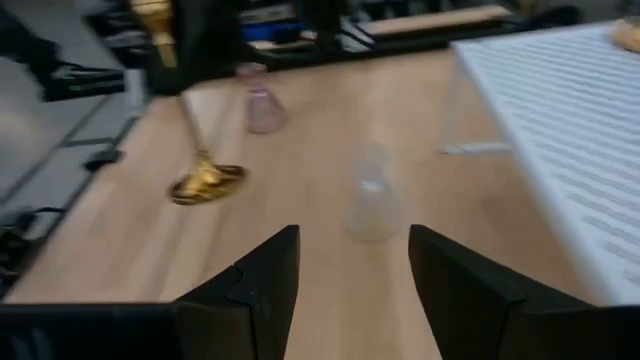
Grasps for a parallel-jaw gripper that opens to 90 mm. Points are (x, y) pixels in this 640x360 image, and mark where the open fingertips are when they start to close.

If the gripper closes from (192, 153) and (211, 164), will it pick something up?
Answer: No

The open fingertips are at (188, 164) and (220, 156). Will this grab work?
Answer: Yes

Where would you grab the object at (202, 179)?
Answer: [[187, 163], [213, 151]]

